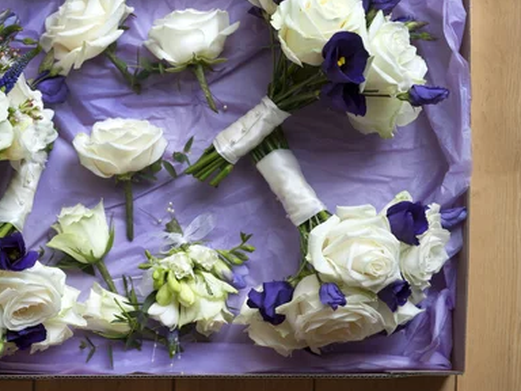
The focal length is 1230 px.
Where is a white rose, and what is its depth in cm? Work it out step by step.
Location: (330, 319)
Edges: (276, 311), (384, 321)
Apparent span = sqrt((384 - 276)^2 + (321 - 311)^2) = 108 px
Real span: about 9.5 cm
Distance = focal length * real span / apparent span = 1230 * 9.5 / 108 = 108.2 cm
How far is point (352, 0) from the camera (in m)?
1.06
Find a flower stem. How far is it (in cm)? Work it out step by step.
Location: (129, 209)
Edges: (128, 179), (130, 240)
Apparent span = sqrt((130 - 128)^2 + (240 - 179)^2) = 61 px
Real span: about 5.7 cm
Distance = focal length * real span / apparent span = 1230 * 5.7 / 61 = 114.9 cm
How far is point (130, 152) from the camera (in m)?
1.11
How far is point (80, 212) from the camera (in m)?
1.12
